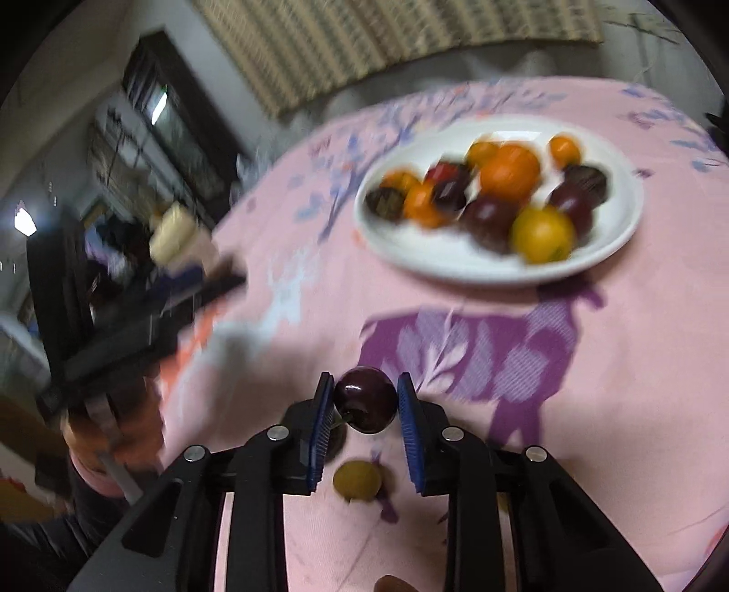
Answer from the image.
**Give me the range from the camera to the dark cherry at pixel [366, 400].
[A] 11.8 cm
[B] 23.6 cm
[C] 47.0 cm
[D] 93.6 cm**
[A] 11.8 cm

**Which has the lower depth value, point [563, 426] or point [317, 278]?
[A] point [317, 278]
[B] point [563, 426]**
[B] point [563, 426]

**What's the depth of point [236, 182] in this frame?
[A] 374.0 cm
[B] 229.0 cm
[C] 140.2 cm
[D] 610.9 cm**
[C] 140.2 cm

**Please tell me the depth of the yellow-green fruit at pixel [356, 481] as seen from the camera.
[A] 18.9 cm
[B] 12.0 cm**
[B] 12.0 cm

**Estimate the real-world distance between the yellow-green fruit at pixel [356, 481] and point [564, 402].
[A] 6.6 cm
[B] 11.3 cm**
[B] 11.3 cm

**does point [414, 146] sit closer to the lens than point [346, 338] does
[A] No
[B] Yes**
[A] No

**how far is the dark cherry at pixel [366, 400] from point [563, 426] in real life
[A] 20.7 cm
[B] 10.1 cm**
[B] 10.1 cm

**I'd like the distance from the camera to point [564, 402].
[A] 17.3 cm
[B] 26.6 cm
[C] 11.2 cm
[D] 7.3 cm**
[C] 11.2 cm

